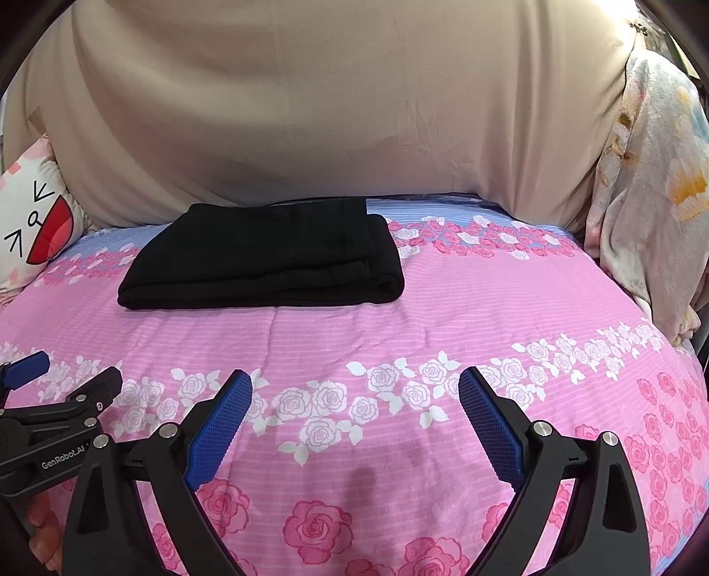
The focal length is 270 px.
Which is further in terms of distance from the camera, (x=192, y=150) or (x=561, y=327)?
(x=192, y=150)

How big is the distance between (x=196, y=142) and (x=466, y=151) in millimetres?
449

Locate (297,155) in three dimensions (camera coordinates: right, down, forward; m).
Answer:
(-0.089, -0.219, 0.373)

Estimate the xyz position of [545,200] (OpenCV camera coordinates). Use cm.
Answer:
(38.8, -19.9, 43.7)

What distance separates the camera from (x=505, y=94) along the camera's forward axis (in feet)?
1.03

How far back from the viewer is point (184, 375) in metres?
0.18

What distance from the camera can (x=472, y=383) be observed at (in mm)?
99

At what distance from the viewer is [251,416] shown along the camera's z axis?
6.25 inches

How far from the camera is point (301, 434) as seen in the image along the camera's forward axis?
15.3 centimetres

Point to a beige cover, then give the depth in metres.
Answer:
[333,111], 0.323 metres

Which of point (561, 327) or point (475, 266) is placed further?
point (475, 266)

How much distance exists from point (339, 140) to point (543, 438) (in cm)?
41.5

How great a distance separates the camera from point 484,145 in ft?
1.27

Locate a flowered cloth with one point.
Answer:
(652, 200)

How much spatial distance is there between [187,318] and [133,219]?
449mm

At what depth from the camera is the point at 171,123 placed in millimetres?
291

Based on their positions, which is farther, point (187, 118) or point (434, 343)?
point (187, 118)

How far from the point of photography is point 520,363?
19.9 cm

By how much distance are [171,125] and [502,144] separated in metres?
0.56
